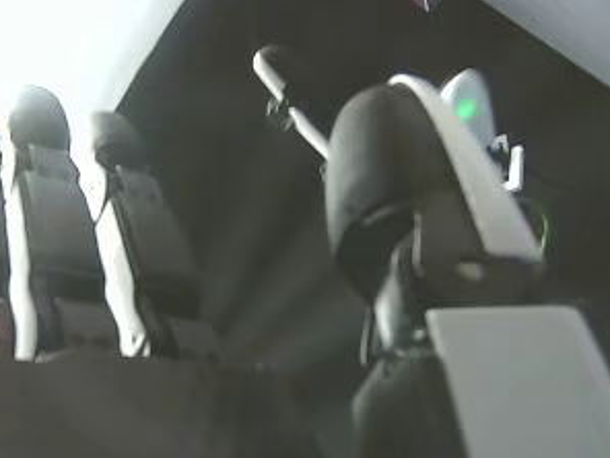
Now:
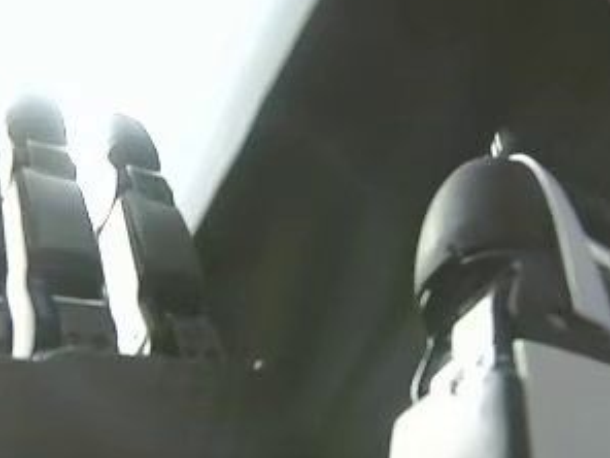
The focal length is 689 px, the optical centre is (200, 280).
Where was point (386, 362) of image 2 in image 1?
[219, 323]
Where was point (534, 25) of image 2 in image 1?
[380, 35]
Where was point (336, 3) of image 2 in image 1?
out of view
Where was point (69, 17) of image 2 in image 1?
out of view
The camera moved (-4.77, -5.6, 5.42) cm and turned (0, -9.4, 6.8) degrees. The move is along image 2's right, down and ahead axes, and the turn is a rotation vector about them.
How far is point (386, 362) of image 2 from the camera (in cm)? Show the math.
In image 1: (219, 323)
Lens distortion: small
Without the rotation = (219, 323) rotated by (0, 9.4, -6.8) degrees = (339, 314)
Shift in y = 314 - 362 = -48 px
Pixels from centre = 314 - 280 = 34 px
Depth = (focal length * move down - pixels from centre * move ahead) / shift = (689 * (-5.6) - 34 * 5.42) / (-48) = (-3858.4 - 184.28) / (-48) = -4042.68 / (-48) = 84.2 cm
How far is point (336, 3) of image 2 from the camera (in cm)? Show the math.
In image 1: out of view, so can't triangulate
Depth by eye: about 84.8 cm
